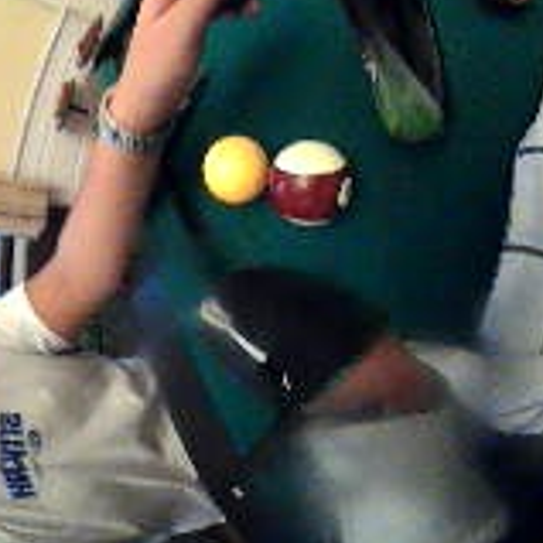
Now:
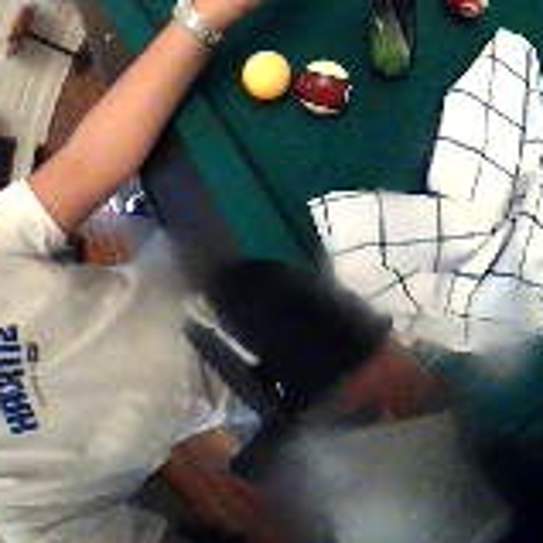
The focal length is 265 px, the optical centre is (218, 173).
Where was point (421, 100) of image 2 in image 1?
[476, 169]
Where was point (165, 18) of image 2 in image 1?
hidden
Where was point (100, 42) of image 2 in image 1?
hidden
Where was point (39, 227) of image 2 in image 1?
[37, 331]
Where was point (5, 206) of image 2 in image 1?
[7, 310]
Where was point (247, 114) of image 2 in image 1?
[223, 220]
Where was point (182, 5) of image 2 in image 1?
[102, 110]
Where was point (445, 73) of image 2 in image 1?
[509, 115]
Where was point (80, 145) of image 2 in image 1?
[58, 260]
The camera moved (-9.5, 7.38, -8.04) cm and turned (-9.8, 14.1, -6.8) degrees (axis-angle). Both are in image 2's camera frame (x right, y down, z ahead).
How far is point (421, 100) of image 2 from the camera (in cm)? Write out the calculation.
Match in image 1: (476, 169)
Lens distortion: too large to triangulate
Depth ≈ 23.9 cm
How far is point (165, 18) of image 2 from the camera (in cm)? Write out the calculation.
Match in image 1: hidden, so can't triangulate
Depth ≈ 44.8 cm
